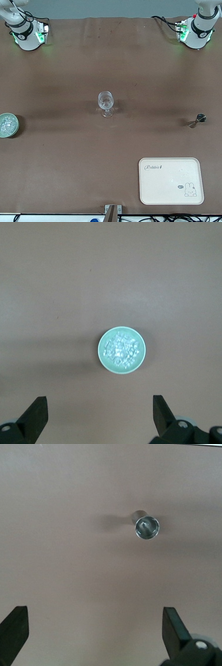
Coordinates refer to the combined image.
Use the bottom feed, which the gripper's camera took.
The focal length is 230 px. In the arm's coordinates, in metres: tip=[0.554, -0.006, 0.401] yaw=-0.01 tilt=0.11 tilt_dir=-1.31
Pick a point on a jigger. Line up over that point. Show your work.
Jigger: at (145, 526)
Going straight down, the gripper lands at: (100, 527)
Error right in the picture ≈ 0.091 m
Error up in the picture ≈ 0.020 m
Picture right, in the arm's axes = (cos(yaw), sin(yaw)) = (cos(-0.01), sin(-0.01)) = (1.000, -0.010)
Picture up, in the arm's axes = (-sin(yaw), cos(yaw)) = (0.010, 1.000)
Move = error right · picture right + error up · picture up = 0.091 · (1.000, -0.010) + 0.020 · (0.010, 1.000) = (0.091, 0.019) m
Goal = tip + move = (0.554, -0.006) + (0.091, 0.019) = (0.645, 0.013) m
Distance to move = √(0.091² + 0.019²) = 0.093 m
Lined up before the move (within 0.02 m)? 0.093 ≥ 0.02, so no
